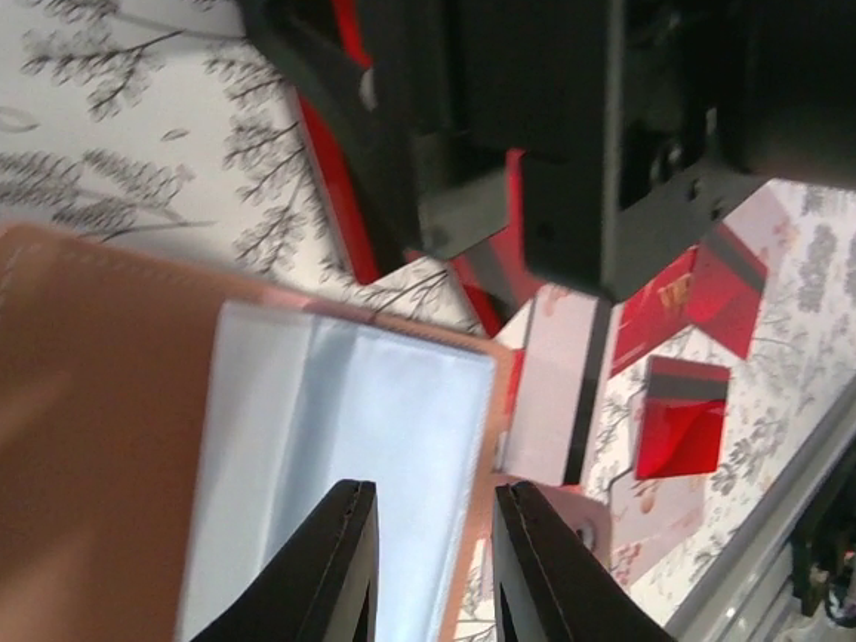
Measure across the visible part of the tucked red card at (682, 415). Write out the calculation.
Real span ≈ 5.3 cm
Edge pixels: (675, 475), (690, 362)
Span in the image = √((690 - 675)² + (475 - 362)²) = 114 px
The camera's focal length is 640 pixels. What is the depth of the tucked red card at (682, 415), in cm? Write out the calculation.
Distance from the camera = focal length · real span / span in the image = 640 · 5.3 / 114 = 29.8 cm
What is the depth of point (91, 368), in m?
0.118
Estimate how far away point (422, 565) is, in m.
0.181
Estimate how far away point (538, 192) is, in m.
0.077
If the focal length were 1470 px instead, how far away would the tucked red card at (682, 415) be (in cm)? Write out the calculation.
Distance from the camera = focal length · real span / span in the image = 1470 · 5.3 / 114 = 68.3 cm
